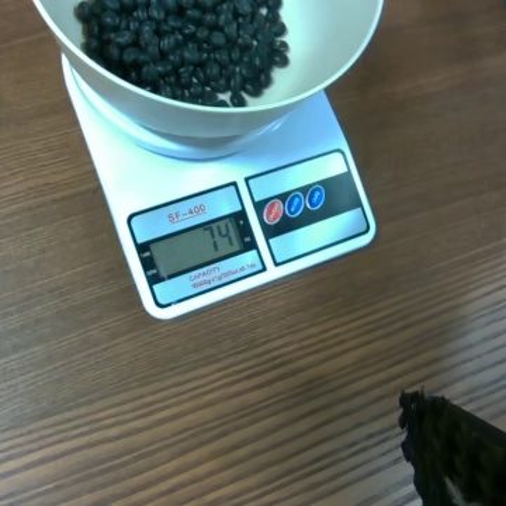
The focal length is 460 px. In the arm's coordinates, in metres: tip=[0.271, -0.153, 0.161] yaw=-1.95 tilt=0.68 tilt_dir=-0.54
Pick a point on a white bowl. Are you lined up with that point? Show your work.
White bowl: pixel (203, 118)
Where the gripper would land if it went straight down: (160, 376)
Offset right in the image ≈ 0.009 m
Offset up in the image ≈ 0.109 m
Image right, in the arm's axes = (cos(yaw), sin(yaw)) = (cos(-1.95), sin(-1.95)) = (-0.370, -0.929)
Image up, in the arm's axes = (-sin(yaw), cos(yaw)) = (0.929, -0.370)
Move = offset right * image right + offset up * image up = 0.009 * (-0.370, -0.929) + 0.109 * (0.929, -0.370) = (0.098, -0.049) m
New position = tip + move = (0.271, -0.153) + (0.098, -0.049) = (0.369, -0.202) m
Distance to move = sqrt(0.098^2 + (-0.049)^2) = 0.110 m
Lined up (within 0.02 m)? 0.110 >= 0.02, so no
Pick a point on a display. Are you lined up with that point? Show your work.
Display: pixel (200, 249)
Where the gripper would land if it went straight down: (160, 376)
Offset right in the image ≈ 0.019 m
Offset up in the image ≈ 0.071 m
Image right, in the arm's axes = (cos(yaw), sin(yaw)) = (cos(-1.95), sin(-1.95)) = (-0.370, -0.929)
Image up, in the arm's axes = (-sin(yaw), cos(yaw)) = (0.929, -0.370)
Move = offset right * image right + offset up * image up = 0.019 * (-0.370, -0.929) + 0.071 * (0.929, -0.370) = (0.059, -0.044) m
New position = tip + move = (0.271, -0.153) + (0.059, -0.044) = (0.330, -0.197) m
Distance to move = sqrt(0.059^2 + (-0.044)^2) = 0.074 m
Lined up (within 0.02 m)? 0.074 >= 0.02, so no
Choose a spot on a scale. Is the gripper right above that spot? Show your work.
Scale: pixel (176, 301)
Where the gripper would land if it went straight down: (160, 376)
Offset right in the image ≈ 0.006 m
Offset up in the image ≈ 0.041 m
Image right, in the arm's axes = (cos(yaw), sin(yaw)) = (cos(-1.95), sin(-1.95)) = (-0.370, -0.929)
Image up, in the arm's axes = (-sin(yaw), cos(yaw)) = (0.929, -0.370)
Move = offset right * image right + offset up * image up = 0.006 * (-0.370, -0.929) + 0.041 * (0.929, -0.370) = (0.036, -0.021) m
New position = tip + move = (0.271, -0.153) + (0.036, -0.021) = (0.307, -0.174) m
Distance to move = sqrt(0.036^2 + (-0.021)^2) = 0.042 m
Lined up (within 0.02 m)? 0.042 >= 0.02, so no
